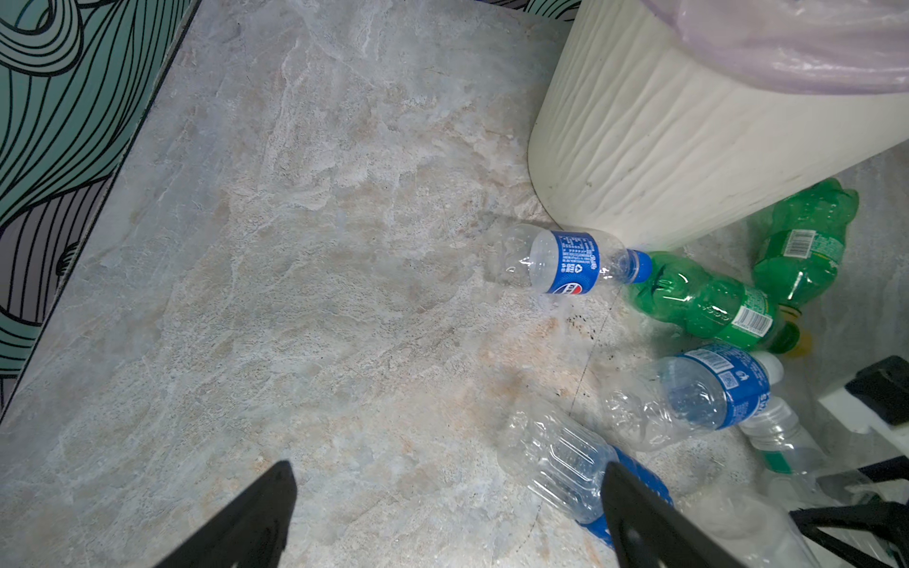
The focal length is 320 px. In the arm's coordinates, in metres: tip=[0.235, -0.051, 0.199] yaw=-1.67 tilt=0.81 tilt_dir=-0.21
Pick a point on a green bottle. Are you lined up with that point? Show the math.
Green bottle: at (702, 300)
Where the gripper would land if lowered vertically: (417, 433)
Error right in the image ≈ 0.255 m
Error up in the image ≈ 0.106 m
Image right, in the arm's axes = (cos(yaw), sin(yaw)) = (cos(-1.67), sin(-1.67)) = (-0.099, -0.995)
Image up, in the arm's axes = (-sin(yaw), cos(yaw)) = (0.995, -0.099)
Move = error right * image right + error up * image up = 0.255 * (-0.099, -0.995) + 0.106 * (0.995, -0.099) = (0.080, -0.264) m
Goal = tip + move = (0.235, -0.051) + (0.080, -0.264) = (0.315, -0.315) m
Distance to move = sqrt(0.080^2 + (-0.264)^2) = 0.276 m
Lined up (within 0.02 m)? 0.276 >= 0.02, so no
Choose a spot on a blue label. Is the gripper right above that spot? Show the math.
Blue label: at (579, 251)
Where the gripper would land if lowered vertically: (417, 433)
Error right in the image ≈ 0.138 m
Error up in the image ≈ 0.142 m
Image right, in the arm's axes = (cos(yaw), sin(yaw)) = (cos(-1.67), sin(-1.67)) = (-0.099, -0.995)
Image up, in the arm's axes = (-sin(yaw), cos(yaw)) = (0.995, -0.099)
Move = error right * image right + error up * image up = 0.138 * (-0.099, -0.995) + 0.142 * (0.995, -0.099) = (0.128, -0.151) m
Goal = tip + move = (0.235, -0.051) + (0.128, -0.151) = (0.363, -0.202) m
Distance to move = sqrt(0.128^2 + (-0.151)^2) = 0.198 m
Lined up (within 0.02 m)? 0.198 >= 0.02, so no
